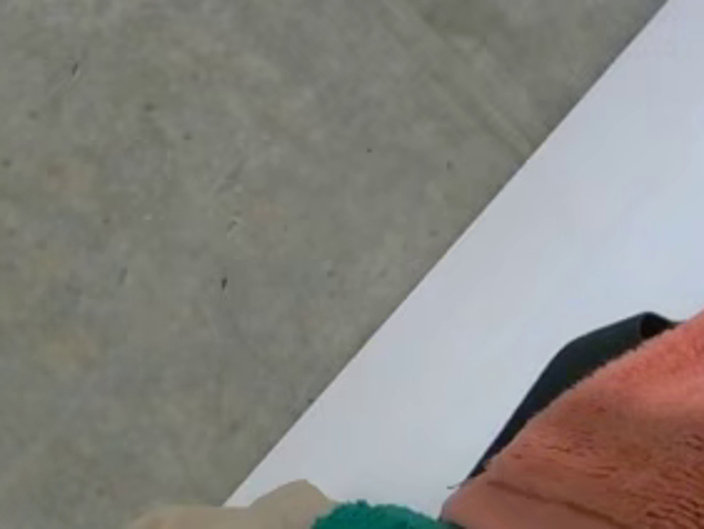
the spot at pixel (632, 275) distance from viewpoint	53.9cm
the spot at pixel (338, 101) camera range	65.2cm
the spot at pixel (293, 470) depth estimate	62.3cm
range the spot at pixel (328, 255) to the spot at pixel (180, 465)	17.1cm
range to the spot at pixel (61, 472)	62.4cm
